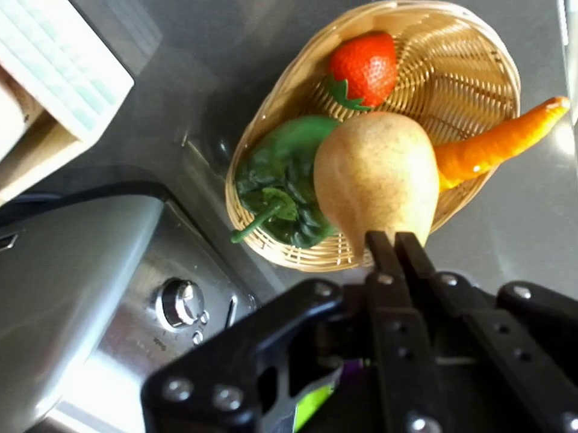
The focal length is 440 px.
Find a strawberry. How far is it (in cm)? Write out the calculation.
Position in the image: (368, 67)
Opposite edges: (328, 71), (397, 71)
Size in pixels = 397 - 328 = 69 px
Real size: about 4.3 cm
Distance = focal length * real size / size in pixels = 440 * 4.3 / 69 = 27.4 cm
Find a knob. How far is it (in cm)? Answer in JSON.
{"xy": [180, 302], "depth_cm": 32.7}
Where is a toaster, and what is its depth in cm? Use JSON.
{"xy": [66, 282], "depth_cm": 28.8}
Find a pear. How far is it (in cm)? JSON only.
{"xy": [377, 171], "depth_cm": 18.7}
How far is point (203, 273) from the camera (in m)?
0.380
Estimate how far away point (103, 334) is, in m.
0.276
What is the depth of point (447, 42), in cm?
27.5
